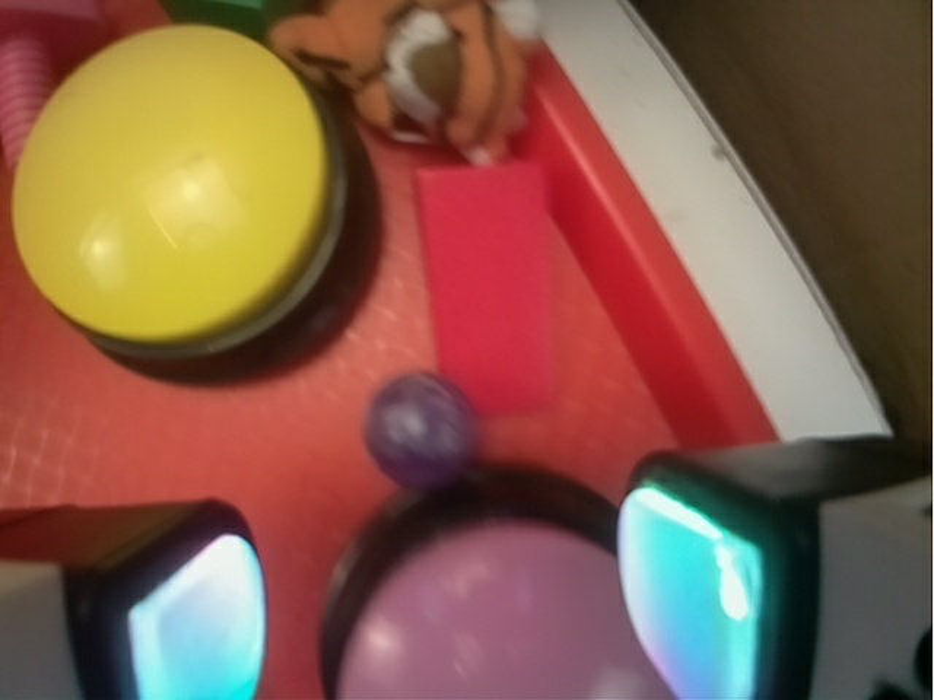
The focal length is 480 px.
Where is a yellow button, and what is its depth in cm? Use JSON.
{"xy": [168, 181], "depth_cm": 9.2}
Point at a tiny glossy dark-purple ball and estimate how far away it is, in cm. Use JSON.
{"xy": [421, 426], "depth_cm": 10.2}
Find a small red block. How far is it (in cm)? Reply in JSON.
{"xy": [482, 279], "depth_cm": 11.4}
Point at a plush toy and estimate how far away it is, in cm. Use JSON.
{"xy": [416, 60], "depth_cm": 10.2}
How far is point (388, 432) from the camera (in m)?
0.10
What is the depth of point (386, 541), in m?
0.11
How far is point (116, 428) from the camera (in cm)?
12.4
